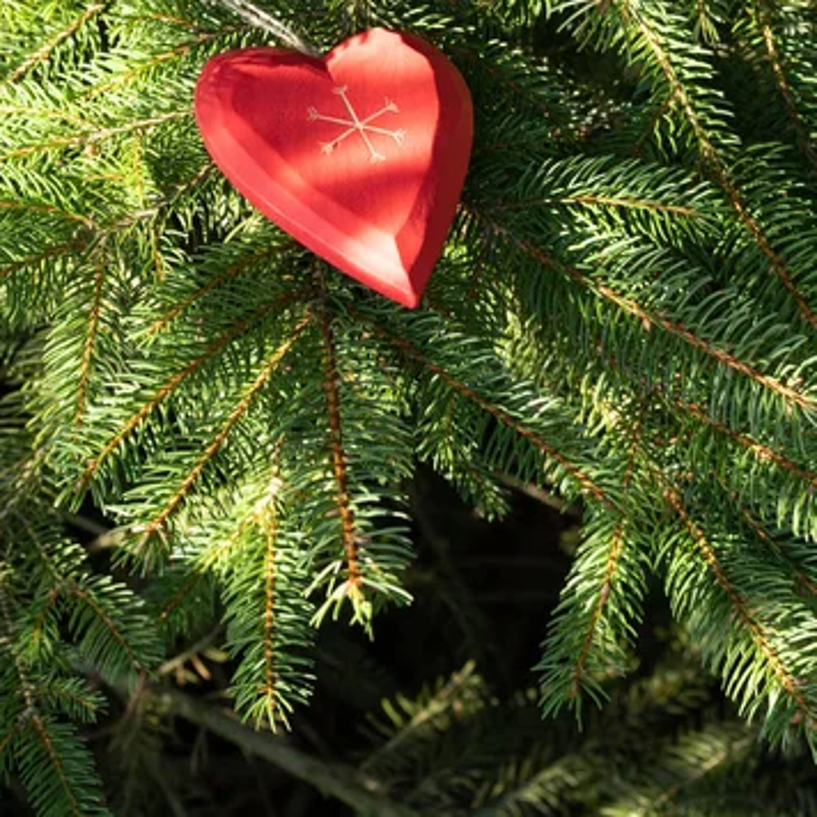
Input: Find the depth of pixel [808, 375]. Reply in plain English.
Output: 576 mm, roughly.
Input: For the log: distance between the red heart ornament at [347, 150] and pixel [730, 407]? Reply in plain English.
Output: That's roughly 129 mm.
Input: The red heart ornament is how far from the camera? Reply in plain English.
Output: Somewhere near 589 mm.
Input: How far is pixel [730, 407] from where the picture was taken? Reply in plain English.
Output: It's 584 mm away.
